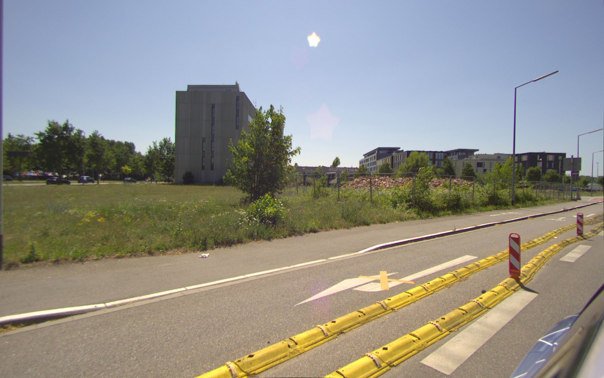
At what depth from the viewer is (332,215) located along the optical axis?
11.3 m

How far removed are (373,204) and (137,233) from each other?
12070 mm

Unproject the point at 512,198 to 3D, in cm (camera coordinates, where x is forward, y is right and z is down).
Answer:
(2316, 1595, 95)

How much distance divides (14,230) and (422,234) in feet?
35.3

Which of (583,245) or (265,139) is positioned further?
(265,139)

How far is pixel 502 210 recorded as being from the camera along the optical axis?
1851 centimetres

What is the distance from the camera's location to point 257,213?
907 cm

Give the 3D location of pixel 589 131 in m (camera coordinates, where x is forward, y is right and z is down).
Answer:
(40.35, 37.61, -6.74)

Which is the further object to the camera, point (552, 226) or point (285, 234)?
point (552, 226)

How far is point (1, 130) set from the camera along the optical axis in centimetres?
476

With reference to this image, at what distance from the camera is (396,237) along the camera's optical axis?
843 centimetres

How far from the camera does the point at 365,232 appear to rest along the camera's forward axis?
941 centimetres

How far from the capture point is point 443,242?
27.5ft

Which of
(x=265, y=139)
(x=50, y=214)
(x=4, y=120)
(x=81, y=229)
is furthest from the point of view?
(x=265, y=139)

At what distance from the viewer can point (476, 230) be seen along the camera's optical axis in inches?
429

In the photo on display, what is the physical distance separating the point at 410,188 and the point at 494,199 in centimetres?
932

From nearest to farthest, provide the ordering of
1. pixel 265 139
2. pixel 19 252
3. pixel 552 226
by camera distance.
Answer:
pixel 19 252
pixel 552 226
pixel 265 139

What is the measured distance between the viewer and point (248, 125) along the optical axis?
55.0ft

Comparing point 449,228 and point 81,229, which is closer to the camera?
point 81,229

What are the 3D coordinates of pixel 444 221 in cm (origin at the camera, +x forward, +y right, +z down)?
(1261, 591, 139)

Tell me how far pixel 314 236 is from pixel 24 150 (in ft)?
301

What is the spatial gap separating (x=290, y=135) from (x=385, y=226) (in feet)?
26.6

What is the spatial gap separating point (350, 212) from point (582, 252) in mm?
6210
